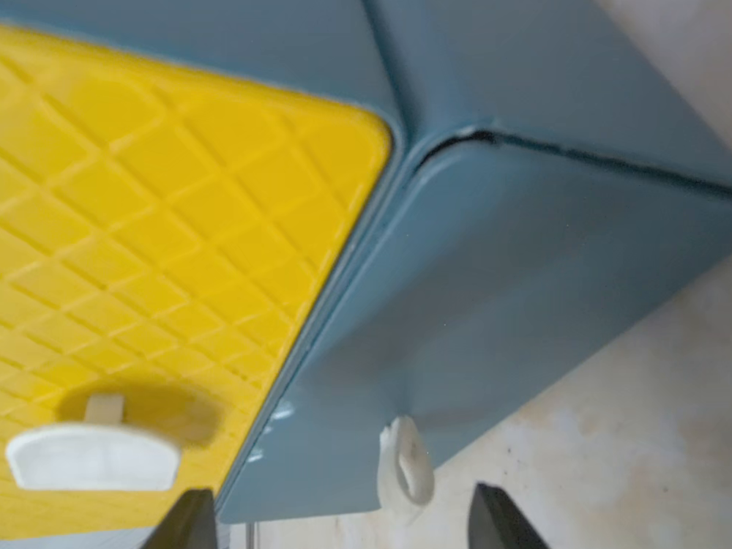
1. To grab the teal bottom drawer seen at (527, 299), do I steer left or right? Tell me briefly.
I'm going with right.
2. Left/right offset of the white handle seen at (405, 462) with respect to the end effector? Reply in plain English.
1.4 cm right to line up with the white handle seen at (405, 462).
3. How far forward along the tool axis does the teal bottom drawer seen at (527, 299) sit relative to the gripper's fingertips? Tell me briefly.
1.9 cm from the fingertips.
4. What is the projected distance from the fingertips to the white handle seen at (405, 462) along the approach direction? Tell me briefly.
2.2 cm ahead.
